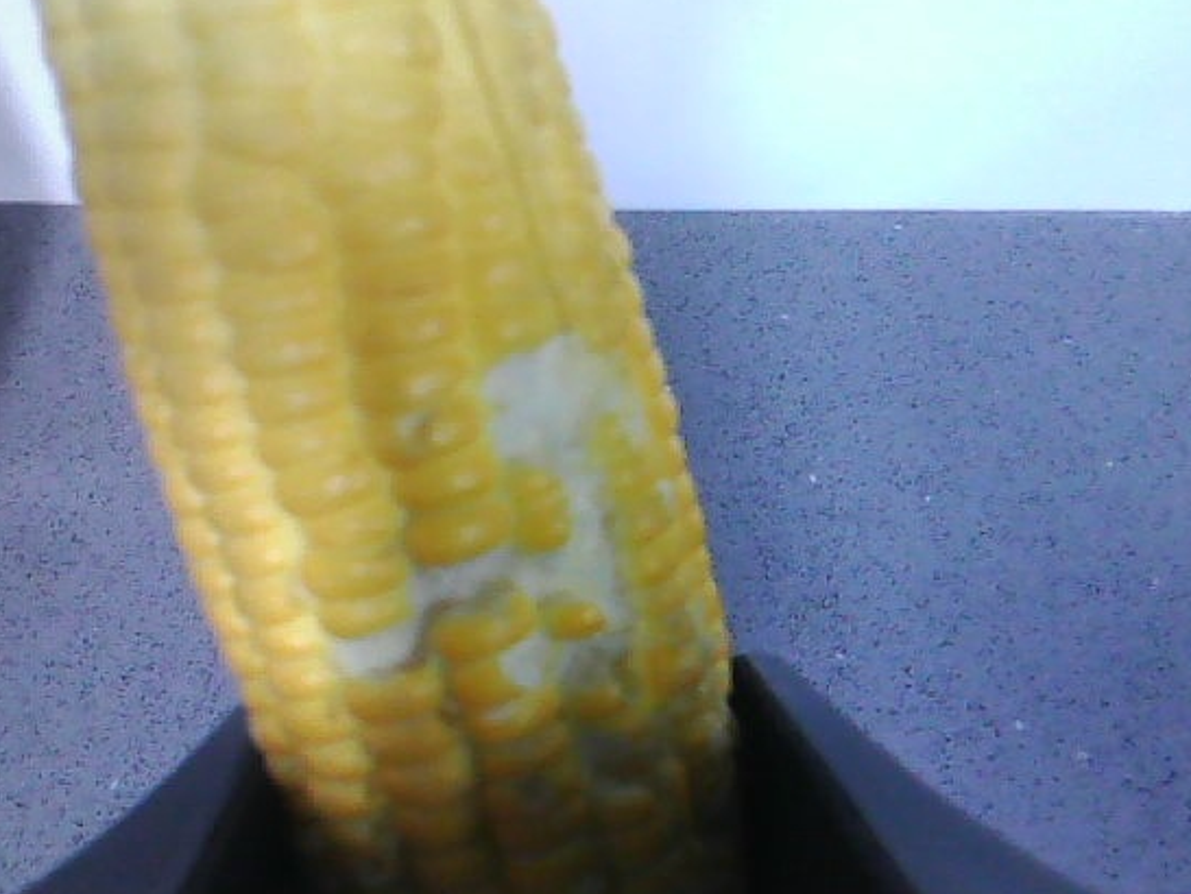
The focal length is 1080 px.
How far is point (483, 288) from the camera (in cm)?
8.4
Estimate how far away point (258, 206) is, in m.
0.08
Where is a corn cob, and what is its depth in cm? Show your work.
Location: (406, 411)
Edges: (190, 562), (678, 427)
Apparent size = sqrt((678 - 190)^2 + (562 - 427)^2) = 506 px
Real size ≈ 4.3 cm
Distance from the camera = focal length * real size / apparent size = 1080 * 4.3 / 506 = 9.2 cm
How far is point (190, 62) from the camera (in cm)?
7.7
